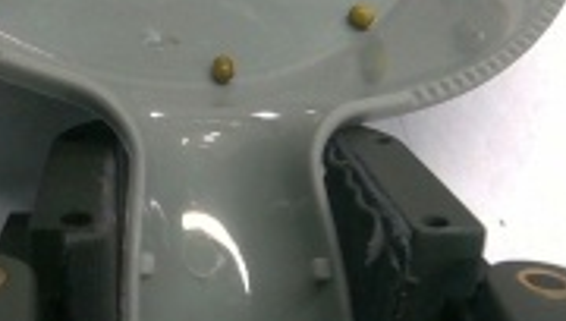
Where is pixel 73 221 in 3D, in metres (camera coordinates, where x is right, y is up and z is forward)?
(-0.023, -0.007, 0.073)

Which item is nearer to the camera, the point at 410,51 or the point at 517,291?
the point at 517,291

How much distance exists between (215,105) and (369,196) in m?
0.03

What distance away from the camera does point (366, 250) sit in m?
0.08

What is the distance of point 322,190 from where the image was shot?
9.2 centimetres

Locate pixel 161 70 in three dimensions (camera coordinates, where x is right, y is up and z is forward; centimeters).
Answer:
(-2.1, 1.5, 11.8)

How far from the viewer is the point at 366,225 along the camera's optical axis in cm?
8.4

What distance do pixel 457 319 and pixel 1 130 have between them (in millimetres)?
84

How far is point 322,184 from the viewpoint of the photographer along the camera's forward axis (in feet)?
0.30

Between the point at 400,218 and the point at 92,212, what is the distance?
0.03m

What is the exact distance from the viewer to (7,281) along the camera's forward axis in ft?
0.22

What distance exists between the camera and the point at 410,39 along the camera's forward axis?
0.13 m

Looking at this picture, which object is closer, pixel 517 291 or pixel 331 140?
pixel 517 291

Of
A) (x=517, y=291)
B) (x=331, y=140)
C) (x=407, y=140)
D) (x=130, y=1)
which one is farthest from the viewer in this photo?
(x=407, y=140)

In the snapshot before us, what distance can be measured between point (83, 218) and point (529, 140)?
11.5 centimetres

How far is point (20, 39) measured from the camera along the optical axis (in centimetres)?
11.0

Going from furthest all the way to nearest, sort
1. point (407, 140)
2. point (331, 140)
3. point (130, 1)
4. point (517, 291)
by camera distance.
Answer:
point (407, 140) > point (130, 1) > point (331, 140) > point (517, 291)

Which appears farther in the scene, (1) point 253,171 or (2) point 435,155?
(2) point 435,155

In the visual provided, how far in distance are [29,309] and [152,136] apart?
37mm

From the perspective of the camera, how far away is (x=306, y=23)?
0.13 metres

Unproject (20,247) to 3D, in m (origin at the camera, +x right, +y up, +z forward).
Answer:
(-0.032, -0.010, 0.078)

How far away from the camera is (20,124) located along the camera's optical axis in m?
0.12
